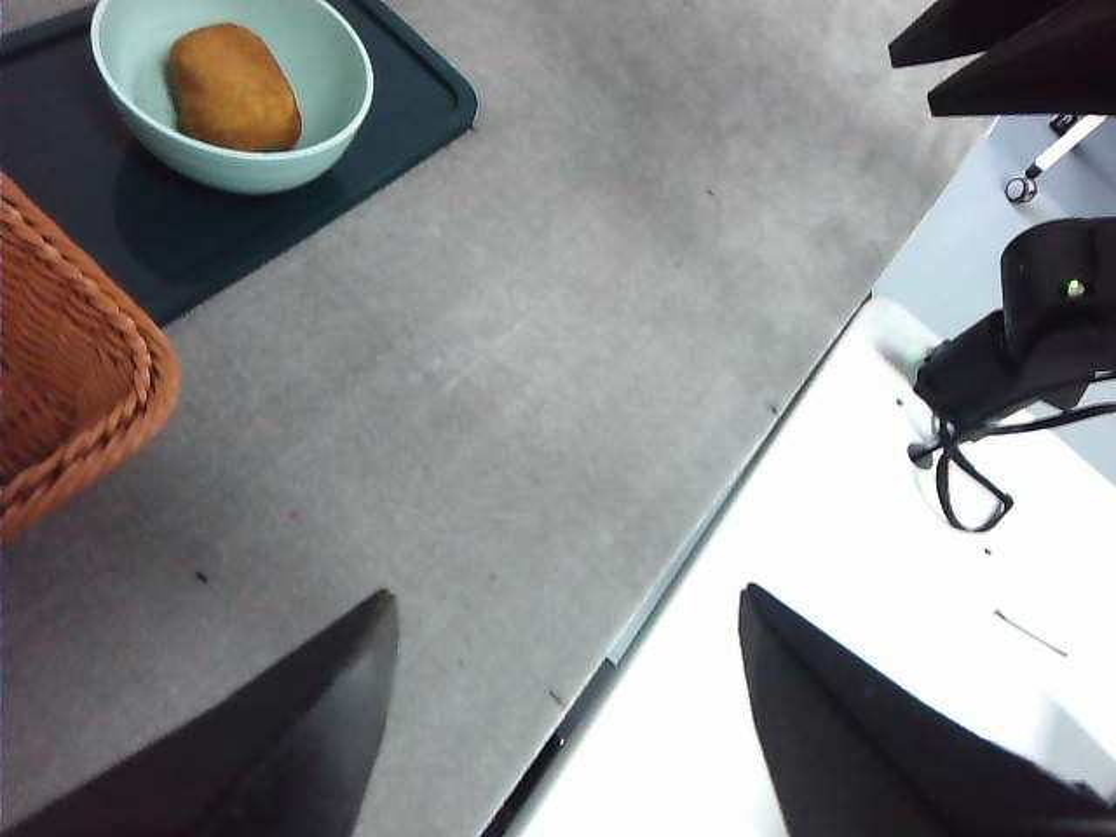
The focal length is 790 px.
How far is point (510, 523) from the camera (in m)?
0.386
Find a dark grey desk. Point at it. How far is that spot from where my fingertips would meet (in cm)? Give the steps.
Where the fingertips would meet: pixel (577, 609), depth ≈ 12.3 cm
Dark grey desk: pixel (490, 386), depth ≈ 41.4 cm
Ahead = object depth - fingertip depth = 41.4 - 12.3 = 29.1 cm
Right of the fingertips ≈ -4.3 cm
Down from the fingertips ≈ -4.7 cm
Total distance = sqrt(ahead^2 + right^2 + down^2) = sqrt(29.1^2 + (-4.3)^2 + (-4.7)^2) = 29.8 cm
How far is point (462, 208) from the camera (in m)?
0.458
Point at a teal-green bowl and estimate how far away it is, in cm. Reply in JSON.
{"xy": [333, 131], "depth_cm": 40.5}
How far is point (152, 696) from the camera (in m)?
0.301
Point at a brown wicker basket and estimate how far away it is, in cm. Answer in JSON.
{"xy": [61, 367], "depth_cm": 31.3}
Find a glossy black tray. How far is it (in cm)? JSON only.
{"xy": [403, 105], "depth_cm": 47.0}
